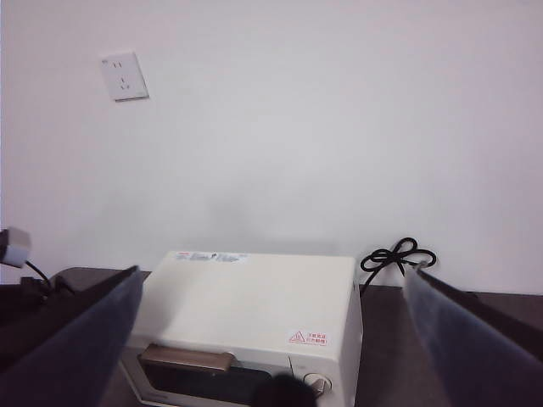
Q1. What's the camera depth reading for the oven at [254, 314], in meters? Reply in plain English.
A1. I'd say 0.562 m.

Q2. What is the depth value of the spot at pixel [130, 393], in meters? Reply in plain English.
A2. Depth: 0.659 m.

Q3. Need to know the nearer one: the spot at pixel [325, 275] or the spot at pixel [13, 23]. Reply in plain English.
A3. The spot at pixel [325, 275], by the look of it.

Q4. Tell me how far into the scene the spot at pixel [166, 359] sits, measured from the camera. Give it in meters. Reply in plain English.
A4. The spot at pixel [166, 359] sits about 0.533 m away.

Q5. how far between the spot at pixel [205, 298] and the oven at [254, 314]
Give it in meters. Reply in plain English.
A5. Just about 0.097 m.

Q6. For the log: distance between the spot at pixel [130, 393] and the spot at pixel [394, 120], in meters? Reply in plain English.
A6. About 0.664 m.

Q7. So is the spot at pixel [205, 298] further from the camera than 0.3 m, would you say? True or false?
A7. true

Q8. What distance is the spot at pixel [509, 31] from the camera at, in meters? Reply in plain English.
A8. It's about 0.582 m away.

